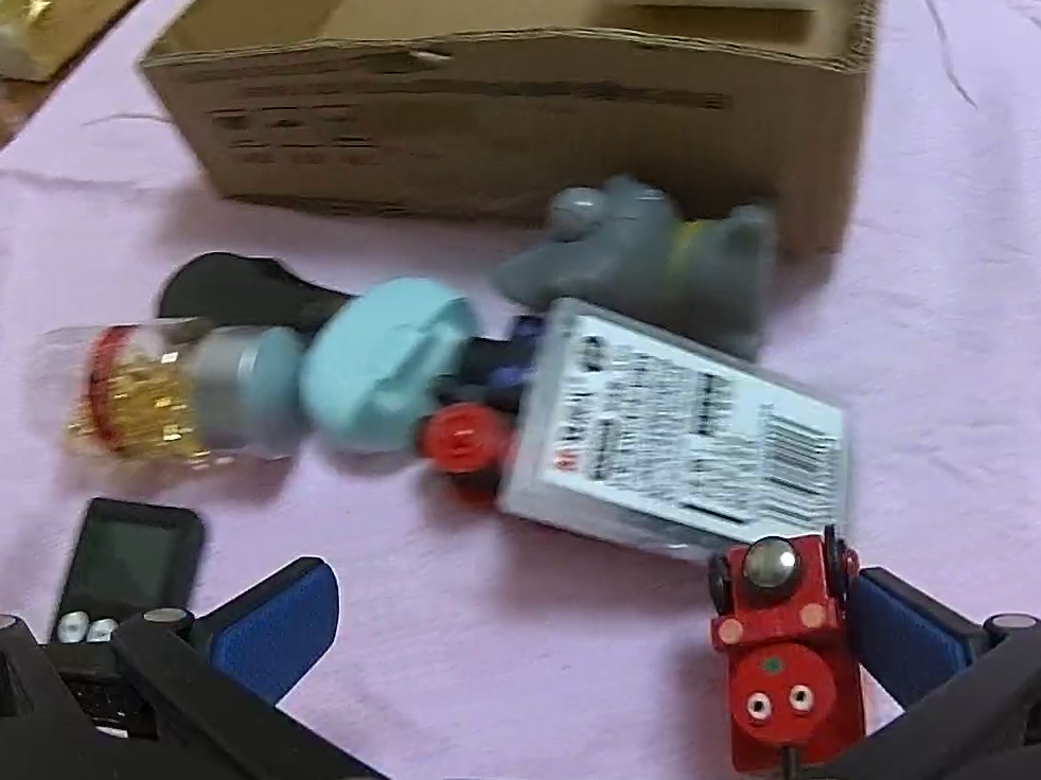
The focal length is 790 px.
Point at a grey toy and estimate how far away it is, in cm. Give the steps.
Position in the image: (643, 255)
Opposite edges: (544, 237), (772, 286)
Apparent span = √((772 - 544)² + (286 - 237)²) = 233 px
Real span ≈ 6.1 cm
Depth = focal length × real span / apparent span = 790 × 6.1 / 233 = 20.7 cm
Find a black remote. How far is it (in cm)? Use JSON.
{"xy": [129, 573], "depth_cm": 20.7}
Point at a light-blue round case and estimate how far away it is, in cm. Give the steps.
Position in the image: (389, 367)
Opposite edges: (331, 448), (428, 279)
Apparent span = √((428 - 331)² + (448 - 279)²) = 195 px
Real span ≈ 5.8 cm
Depth = focal length × real span / apparent span = 790 × 5.8 / 195 = 23.5 cm
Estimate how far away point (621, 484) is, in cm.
17.5
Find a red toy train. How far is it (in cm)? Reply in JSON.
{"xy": [787, 658], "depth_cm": 13.5}
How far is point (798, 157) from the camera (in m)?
0.204
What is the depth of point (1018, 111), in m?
0.269
